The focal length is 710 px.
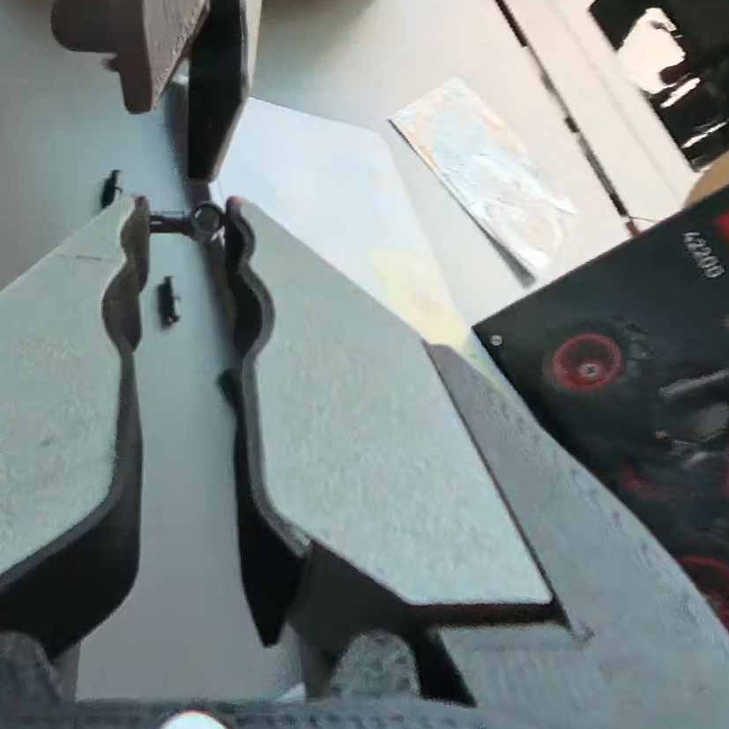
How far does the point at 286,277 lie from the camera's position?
0.108 metres

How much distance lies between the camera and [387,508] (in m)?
0.078

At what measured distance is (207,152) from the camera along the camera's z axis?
16.1cm

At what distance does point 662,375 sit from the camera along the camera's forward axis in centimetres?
29.0

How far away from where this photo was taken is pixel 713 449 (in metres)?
0.284

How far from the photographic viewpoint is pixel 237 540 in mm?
216

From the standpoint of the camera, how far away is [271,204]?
0.919 feet
